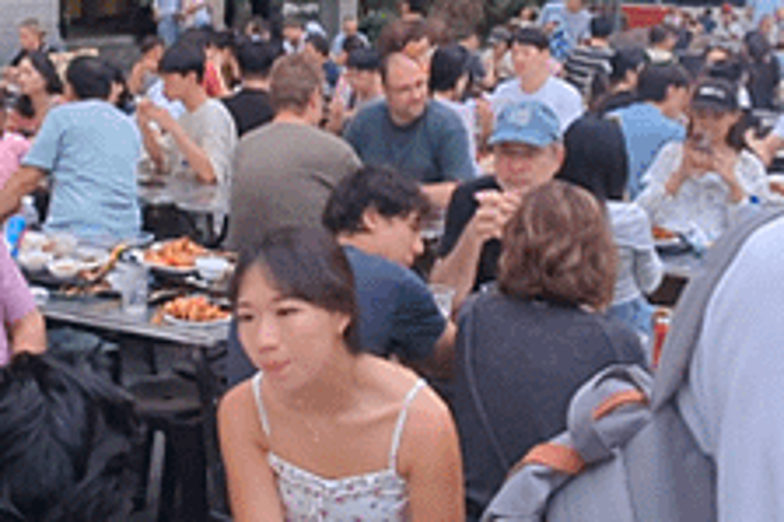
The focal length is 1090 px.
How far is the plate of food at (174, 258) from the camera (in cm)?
549.4
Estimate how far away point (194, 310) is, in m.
4.77
